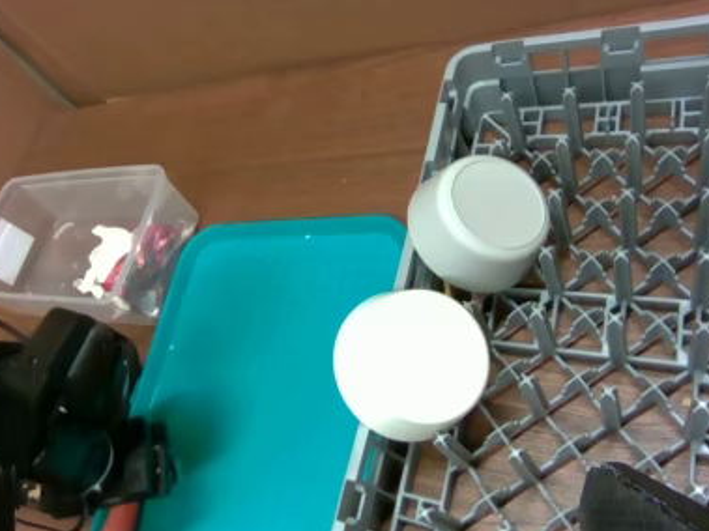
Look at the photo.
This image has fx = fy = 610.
Q1. What's the 3D distance pixel <287, 402> to pixel <225, 449>?
(A) 0.079m (B) 0.115m
A1. A

Q2. Guess how far pixel <455, 141> is from the lens.
(A) 0.278m (B) 0.603m
A2. B

Q3. Determine the distance from pixel <244, 344> to pixel <534, 73>.
(A) 0.399m (B) 0.089m (C) 0.188m (D) 0.042m
A3. A

Q4. Camera distance of pixel <225, 449>?
(A) 0.599m (B) 1.123m
A4. A

